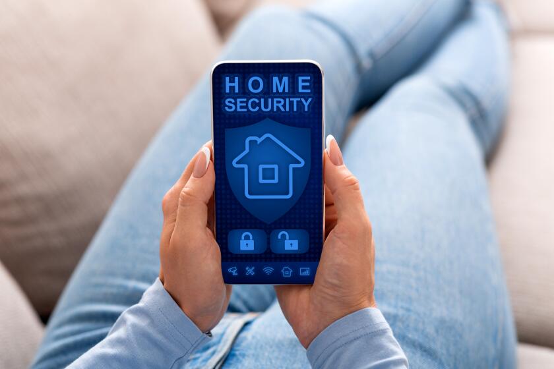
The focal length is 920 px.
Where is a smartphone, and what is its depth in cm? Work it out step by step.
Pixel: (268, 170)
Opposite edges: (266, 62), (270, 283)
Size in the image = √((270 - 266)² + (283 - 62)²) = 221 px
Physical size ≈ 14.3 cm
Depth = focal length · physical size / size in the image = 920 · 14.3 / 221 = 59.5 cm
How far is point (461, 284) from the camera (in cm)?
70.4
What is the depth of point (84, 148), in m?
0.837
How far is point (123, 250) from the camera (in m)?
0.735
